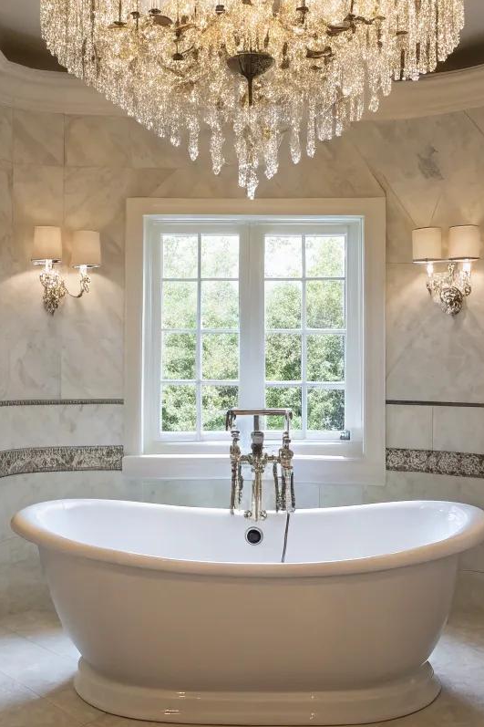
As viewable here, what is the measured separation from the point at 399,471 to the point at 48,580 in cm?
187

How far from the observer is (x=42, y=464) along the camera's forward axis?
4.16 m

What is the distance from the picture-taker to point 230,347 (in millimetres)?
4349

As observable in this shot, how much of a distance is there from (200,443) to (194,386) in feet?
1.00

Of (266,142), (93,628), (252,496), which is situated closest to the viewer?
(266,142)

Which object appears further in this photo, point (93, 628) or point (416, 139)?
point (416, 139)

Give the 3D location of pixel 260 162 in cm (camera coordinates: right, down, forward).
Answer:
(9, -104, 414)

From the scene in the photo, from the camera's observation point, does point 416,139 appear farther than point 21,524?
Yes

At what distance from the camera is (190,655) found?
2885mm

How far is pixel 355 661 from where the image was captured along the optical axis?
290 cm

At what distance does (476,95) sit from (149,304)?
198 cm

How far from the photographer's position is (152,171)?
13.7 ft

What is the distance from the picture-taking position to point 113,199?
418 centimetres

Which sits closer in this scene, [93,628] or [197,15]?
[197,15]

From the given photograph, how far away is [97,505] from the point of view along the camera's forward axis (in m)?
3.53

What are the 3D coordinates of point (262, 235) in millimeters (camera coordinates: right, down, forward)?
(112, -688, 4309)

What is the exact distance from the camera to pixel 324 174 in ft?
13.6

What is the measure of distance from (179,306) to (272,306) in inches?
19.6

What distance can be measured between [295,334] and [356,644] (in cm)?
184

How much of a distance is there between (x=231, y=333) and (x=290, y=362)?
352 mm

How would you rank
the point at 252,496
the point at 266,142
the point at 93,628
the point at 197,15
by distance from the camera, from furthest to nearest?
1. the point at 252,496
2. the point at 93,628
3. the point at 266,142
4. the point at 197,15

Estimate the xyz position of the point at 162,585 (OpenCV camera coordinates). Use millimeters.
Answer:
(-271, 751, 2838)

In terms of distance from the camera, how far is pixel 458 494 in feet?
13.3
